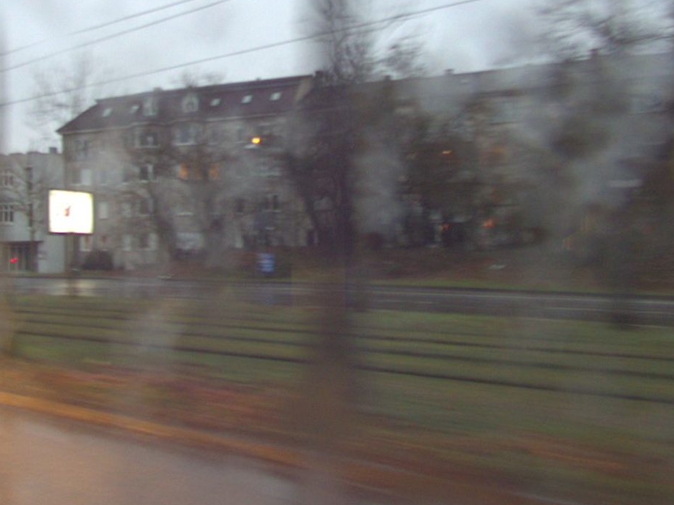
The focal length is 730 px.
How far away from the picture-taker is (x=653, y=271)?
25618 mm

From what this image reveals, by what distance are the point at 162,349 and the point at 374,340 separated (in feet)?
11.2

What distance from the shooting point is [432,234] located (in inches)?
1550

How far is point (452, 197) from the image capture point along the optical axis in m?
34.2

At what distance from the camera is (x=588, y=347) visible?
37.2ft

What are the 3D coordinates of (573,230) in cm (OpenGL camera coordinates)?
(937, 89, -3219)

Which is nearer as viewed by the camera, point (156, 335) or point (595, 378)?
point (595, 378)

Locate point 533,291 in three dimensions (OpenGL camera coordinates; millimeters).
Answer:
(6169, -1215, -25285)

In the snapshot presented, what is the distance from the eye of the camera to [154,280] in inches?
1552

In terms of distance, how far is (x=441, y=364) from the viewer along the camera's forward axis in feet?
29.9

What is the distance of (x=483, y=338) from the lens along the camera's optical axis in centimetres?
1222

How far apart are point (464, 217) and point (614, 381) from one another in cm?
2838

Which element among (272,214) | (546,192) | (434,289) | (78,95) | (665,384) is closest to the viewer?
(665,384)

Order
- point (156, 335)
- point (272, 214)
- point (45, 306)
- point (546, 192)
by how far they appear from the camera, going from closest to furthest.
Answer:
point (156, 335)
point (45, 306)
point (546, 192)
point (272, 214)

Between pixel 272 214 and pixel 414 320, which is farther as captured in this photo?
pixel 272 214

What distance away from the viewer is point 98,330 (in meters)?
12.8

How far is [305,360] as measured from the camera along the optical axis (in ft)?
30.9

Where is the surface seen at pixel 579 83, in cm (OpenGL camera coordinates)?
(882, 616, -2943)

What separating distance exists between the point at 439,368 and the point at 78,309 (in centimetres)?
1248

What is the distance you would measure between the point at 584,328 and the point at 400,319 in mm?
3387

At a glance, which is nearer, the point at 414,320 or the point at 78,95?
the point at 414,320

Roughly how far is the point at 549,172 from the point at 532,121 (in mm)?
4297

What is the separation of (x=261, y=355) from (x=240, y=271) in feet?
87.9
